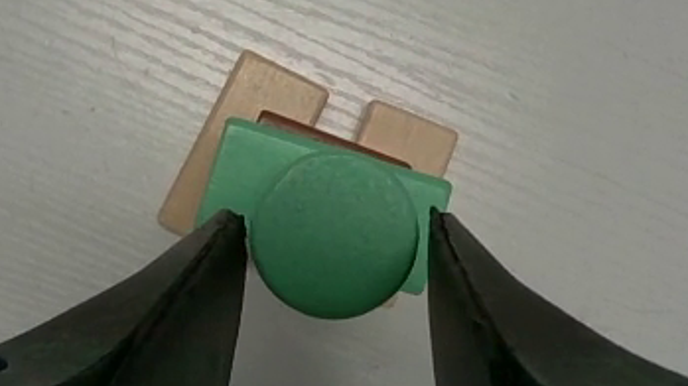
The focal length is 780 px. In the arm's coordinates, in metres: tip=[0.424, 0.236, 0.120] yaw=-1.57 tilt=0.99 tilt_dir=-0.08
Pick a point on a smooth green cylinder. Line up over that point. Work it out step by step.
Smooth green cylinder: pixel (334, 233)
Where the gripper would land: (334, 231)
Error right in the image ≈ -0.001 m
Error up in the image ≈ -0.001 m
Image right, in the arm's axes = (cos(yaw), sin(yaw)) = (cos(-1.57), sin(-1.57)) = (0.001, -1.000)
Image up, in the arm's axes = (-sin(yaw), cos(yaw)) = (1.000, 0.001)
Move = error right · image right + error up · image up = -0.001 · (0.001, -1.000) + (-0.001) · (1.000, 0.001) = (-0.001, 0.001) m
Target = tip + move = (0.424, 0.236) + (-0.001, 0.001) = (0.423, 0.237) m
Distance to move = √((-0.001)² + 0.001²) = 0.001 m
Lined up before moving (within 0.02 m)? 0.001 < 0.02, so yes
